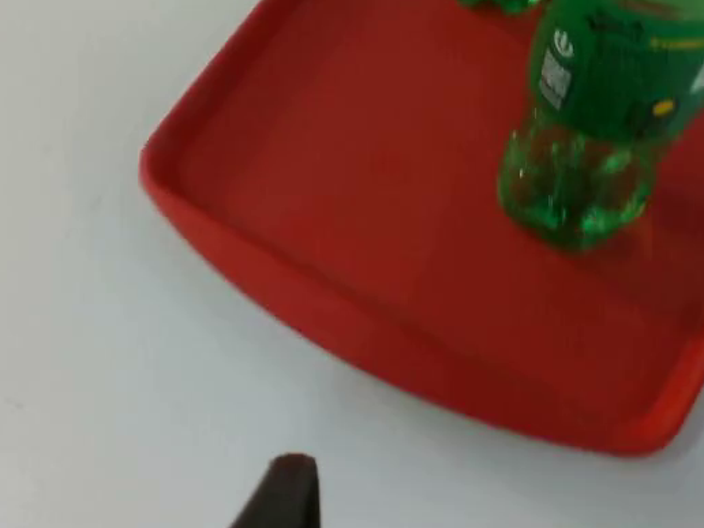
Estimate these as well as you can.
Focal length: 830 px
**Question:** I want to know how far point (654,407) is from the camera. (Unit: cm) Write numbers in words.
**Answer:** Thirty-three centimetres

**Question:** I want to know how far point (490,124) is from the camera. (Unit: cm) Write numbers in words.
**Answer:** Thirty-eight centimetres

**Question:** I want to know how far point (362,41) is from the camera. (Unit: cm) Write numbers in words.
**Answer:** Forty centimetres

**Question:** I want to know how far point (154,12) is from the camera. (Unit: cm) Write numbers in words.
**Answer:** Forty-two centimetres

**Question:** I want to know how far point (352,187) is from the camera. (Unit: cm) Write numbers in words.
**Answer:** Thirty-seven centimetres

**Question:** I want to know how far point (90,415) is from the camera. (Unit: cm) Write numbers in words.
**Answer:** Thirty-four centimetres

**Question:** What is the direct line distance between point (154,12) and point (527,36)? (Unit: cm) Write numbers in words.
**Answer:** Eighteen centimetres

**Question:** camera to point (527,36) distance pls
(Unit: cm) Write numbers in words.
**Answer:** Forty centimetres

